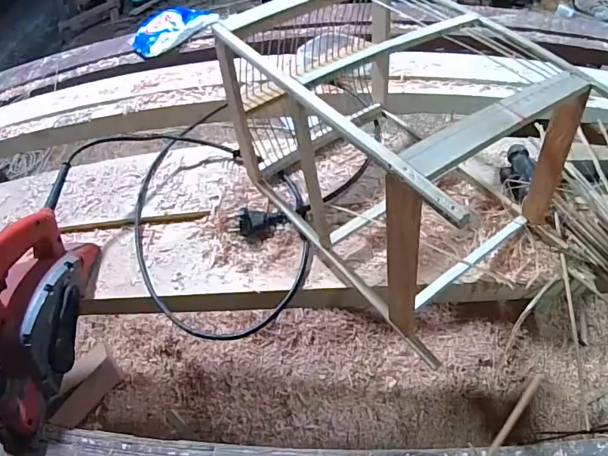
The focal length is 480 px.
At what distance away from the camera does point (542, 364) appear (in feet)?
2.843

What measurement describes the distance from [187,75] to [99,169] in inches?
9.59

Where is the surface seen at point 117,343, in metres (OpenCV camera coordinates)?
(-0.416, 0.225, 0.954)

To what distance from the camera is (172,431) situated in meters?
0.826

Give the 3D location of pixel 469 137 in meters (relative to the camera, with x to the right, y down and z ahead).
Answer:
(0.109, -0.064, 0.306)

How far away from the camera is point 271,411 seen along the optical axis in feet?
2.715

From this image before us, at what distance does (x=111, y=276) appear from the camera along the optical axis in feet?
1.915

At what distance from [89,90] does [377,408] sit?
32.87 inches

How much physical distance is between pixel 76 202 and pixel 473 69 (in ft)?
2.198

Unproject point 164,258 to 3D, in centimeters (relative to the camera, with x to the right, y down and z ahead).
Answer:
(-18.0, 3.3, 58.9)

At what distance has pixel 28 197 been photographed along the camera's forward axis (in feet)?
2.342

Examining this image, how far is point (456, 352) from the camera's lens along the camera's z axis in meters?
0.872

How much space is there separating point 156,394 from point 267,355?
0.244 meters

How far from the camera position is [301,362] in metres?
0.869

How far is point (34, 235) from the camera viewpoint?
1.636 ft

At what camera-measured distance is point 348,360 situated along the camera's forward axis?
879 mm
